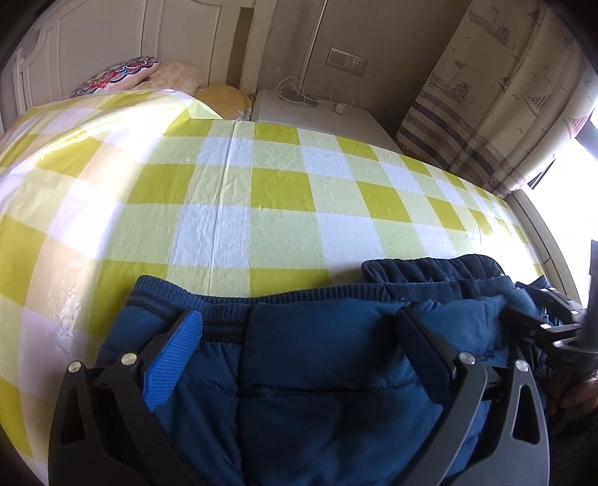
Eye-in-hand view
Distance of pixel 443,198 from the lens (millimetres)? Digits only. 287
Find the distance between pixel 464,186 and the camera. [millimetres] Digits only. 359
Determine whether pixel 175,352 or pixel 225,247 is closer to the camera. pixel 175,352
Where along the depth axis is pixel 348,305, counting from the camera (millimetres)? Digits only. 113
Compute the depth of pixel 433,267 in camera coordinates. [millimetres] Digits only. 166
